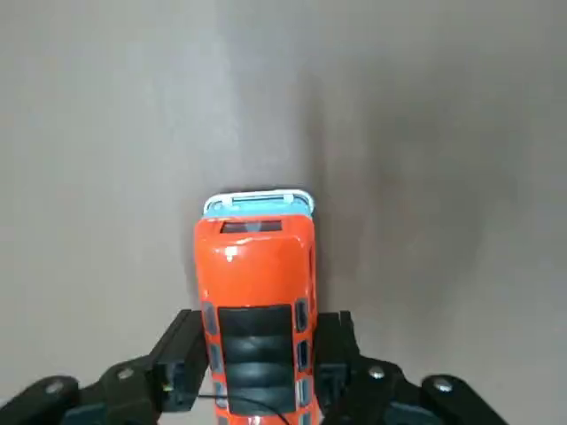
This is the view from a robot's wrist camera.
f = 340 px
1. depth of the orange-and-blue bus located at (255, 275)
12.0 cm
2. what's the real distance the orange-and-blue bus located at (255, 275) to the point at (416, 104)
10.4 cm
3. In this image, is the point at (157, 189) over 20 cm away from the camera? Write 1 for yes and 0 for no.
0
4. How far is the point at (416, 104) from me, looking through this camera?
15.2 cm
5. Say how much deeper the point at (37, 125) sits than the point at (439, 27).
2.2 cm
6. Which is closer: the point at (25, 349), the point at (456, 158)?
the point at (456, 158)
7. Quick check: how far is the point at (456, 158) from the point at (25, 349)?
26.3 cm
